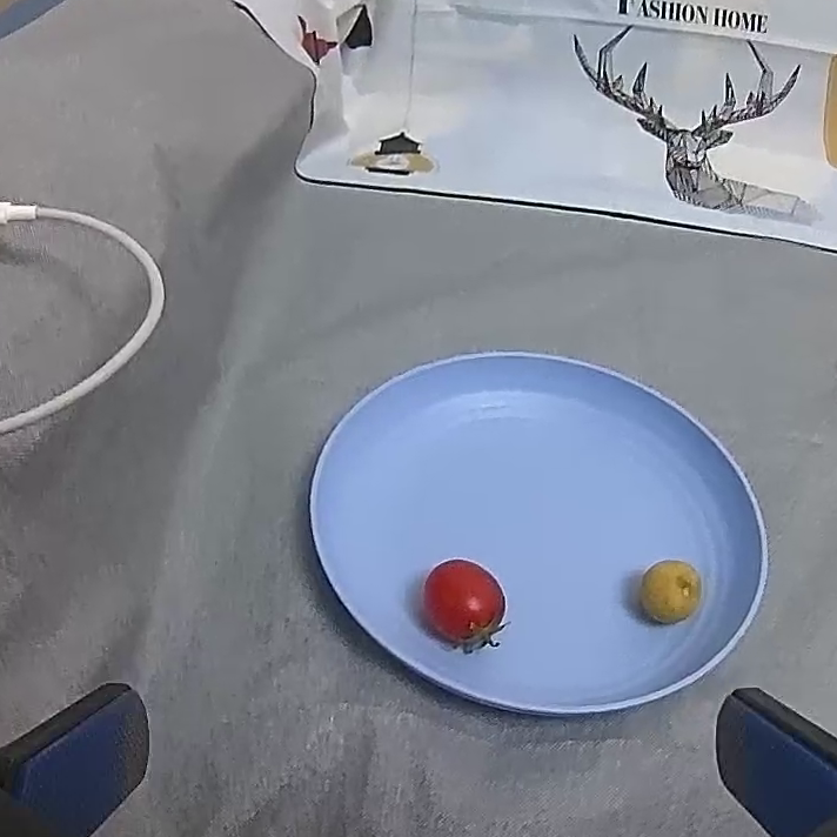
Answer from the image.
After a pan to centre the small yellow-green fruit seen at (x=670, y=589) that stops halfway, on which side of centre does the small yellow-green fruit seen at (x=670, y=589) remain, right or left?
right
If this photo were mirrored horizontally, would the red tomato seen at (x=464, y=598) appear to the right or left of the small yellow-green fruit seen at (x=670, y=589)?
right
